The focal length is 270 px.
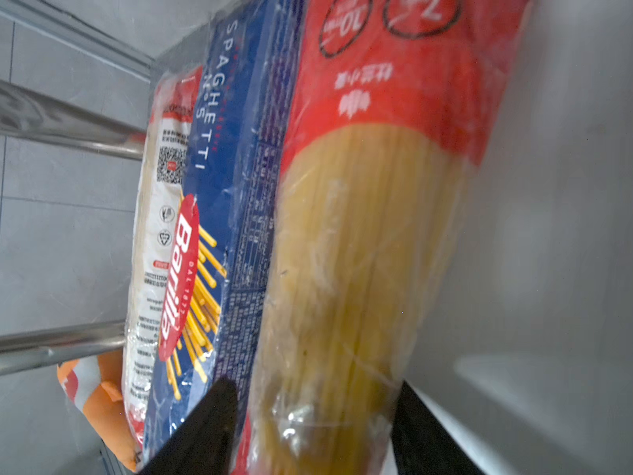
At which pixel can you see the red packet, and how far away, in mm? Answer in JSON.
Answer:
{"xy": [368, 246], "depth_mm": 77}

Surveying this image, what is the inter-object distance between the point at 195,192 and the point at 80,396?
1.583 feet

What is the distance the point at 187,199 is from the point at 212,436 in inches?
4.04

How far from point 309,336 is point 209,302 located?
69mm

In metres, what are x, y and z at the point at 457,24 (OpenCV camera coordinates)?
(0.036, -0.051, 0.068)

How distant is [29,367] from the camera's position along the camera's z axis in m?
0.194

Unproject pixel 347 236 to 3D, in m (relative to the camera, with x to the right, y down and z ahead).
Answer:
(0.009, 0.000, 0.078)

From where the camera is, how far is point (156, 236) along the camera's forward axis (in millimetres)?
184

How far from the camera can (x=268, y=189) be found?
123mm

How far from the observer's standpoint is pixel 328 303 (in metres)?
0.079

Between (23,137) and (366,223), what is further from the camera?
(23,137)

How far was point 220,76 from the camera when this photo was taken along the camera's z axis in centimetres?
12.9

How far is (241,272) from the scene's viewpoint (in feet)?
0.410

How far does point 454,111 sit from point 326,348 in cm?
7.1

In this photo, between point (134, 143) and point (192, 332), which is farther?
point (134, 143)

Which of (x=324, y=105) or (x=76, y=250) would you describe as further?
(x=76, y=250)

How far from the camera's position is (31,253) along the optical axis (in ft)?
1.541

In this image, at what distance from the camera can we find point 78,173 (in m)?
0.503
